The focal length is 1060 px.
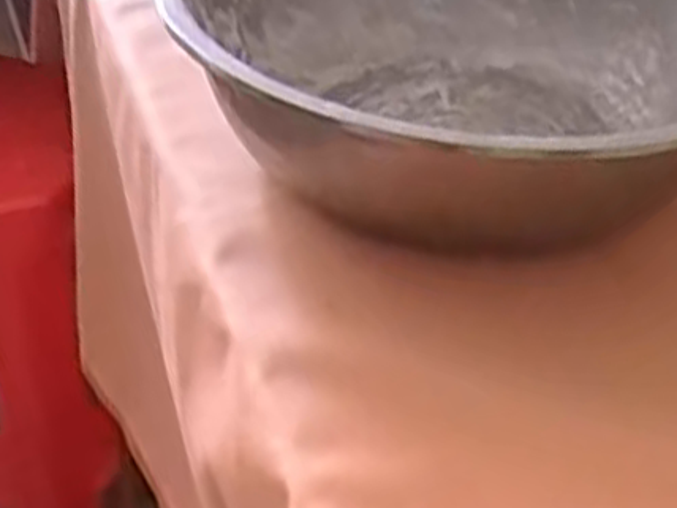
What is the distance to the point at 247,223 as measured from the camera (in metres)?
0.549

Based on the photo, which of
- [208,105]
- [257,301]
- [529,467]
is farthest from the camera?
[208,105]

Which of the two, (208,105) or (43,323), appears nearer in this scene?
(208,105)

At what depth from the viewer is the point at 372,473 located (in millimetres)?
421

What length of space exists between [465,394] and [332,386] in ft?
0.187

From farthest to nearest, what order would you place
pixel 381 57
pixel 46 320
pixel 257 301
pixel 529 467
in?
pixel 46 320 > pixel 381 57 > pixel 257 301 > pixel 529 467

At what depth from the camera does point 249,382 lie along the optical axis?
0.461 meters

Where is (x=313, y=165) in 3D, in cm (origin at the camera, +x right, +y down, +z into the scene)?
(-1.3, -4.6, 54.3)

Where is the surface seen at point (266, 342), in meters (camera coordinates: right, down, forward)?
(-0.032, 0.040, 0.477)

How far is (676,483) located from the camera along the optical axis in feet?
1.333

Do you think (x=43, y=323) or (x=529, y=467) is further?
(x=43, y=323)

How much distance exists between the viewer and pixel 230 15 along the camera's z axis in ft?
2.085

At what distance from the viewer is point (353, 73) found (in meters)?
0.695

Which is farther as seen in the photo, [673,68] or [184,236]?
[673,68]

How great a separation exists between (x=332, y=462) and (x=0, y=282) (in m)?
0.683

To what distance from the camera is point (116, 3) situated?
765 millimetres

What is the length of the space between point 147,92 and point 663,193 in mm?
313

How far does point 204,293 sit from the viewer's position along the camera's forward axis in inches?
20.60

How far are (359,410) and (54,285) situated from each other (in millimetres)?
638

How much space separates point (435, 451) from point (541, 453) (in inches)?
1.66

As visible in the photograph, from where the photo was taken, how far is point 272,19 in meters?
0.674

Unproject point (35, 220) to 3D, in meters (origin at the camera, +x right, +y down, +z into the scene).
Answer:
(-0.281, -0.031, 0.987)

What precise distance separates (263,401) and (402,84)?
0.308 m
